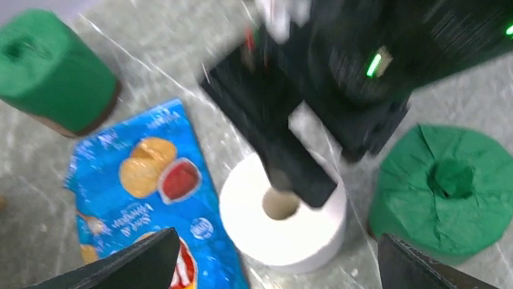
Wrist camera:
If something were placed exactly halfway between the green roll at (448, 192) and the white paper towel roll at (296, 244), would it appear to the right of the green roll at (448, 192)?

No.

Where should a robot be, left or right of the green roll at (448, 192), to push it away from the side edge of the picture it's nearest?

Right.

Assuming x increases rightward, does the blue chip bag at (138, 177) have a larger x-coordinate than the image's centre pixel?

No.

